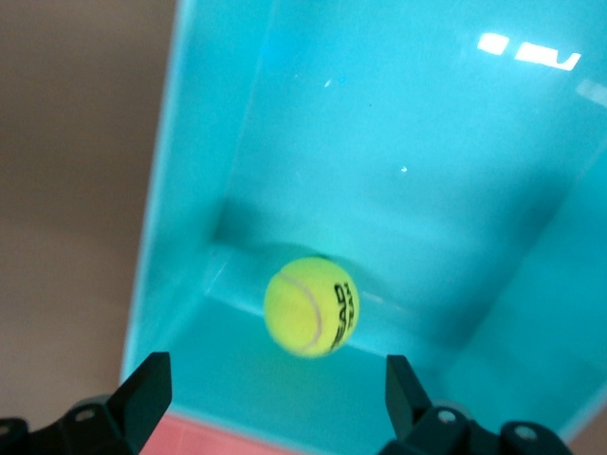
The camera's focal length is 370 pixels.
**In this image, would the blue bin at pixel (415, 142) be right or left of the tennis ball?
(A) left
(B) right**
B

**In the image, should the tennis ball move up or down to reach the blue bin at pixel (415, 142)?
(A) down
(B) up**
B

**Does the tennis ball come in narrower than 10 centimetres?
(A) No
(B) Yes**
B

